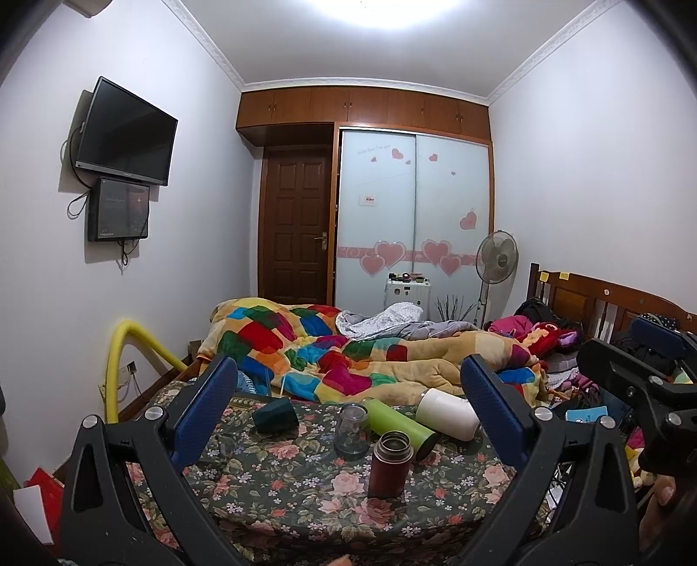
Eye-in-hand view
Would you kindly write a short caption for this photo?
A bedroom seen from between gripper jaws, with several containers resting on a flowery cloth.

How far into the scene is the white cup at pixel (x=449, y=413), counting from the camera? Round it. Spell it out.
Eighteen inches.

Estimate the distance from the camera to the floral-cloth table at pixel (x=278, y=493). Round it. Spell it out.
Thirteen inches.

At what distance from the camera does the dark green cup at pixel (x=275, y=417) appear? Round it. Spell it out.
Eighteen inches.

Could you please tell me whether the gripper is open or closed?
It is open.

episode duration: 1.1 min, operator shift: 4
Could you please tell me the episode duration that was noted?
1.1 min

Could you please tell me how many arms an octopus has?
An octopus has eight arms.

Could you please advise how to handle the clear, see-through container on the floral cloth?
Grip it gently around its sides and avoid squeezing hard, as it may be breakable.

